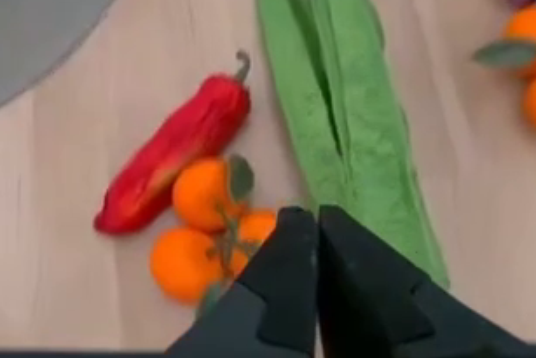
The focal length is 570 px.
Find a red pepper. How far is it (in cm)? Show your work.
Pixel: (196, 133)
Endpoints: (101, 231), (243, 84)
Apparent size = sqrt((243 - 101)**2 + (231 - 84)**2) = 204 px
Actual size ~ 12.0 cm
Depth = focal length * actual size / apparent size = 570 * 12.0 / 204 = 33.5 cm
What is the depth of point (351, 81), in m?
0.312
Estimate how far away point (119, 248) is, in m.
0.340
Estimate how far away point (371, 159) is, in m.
0.297
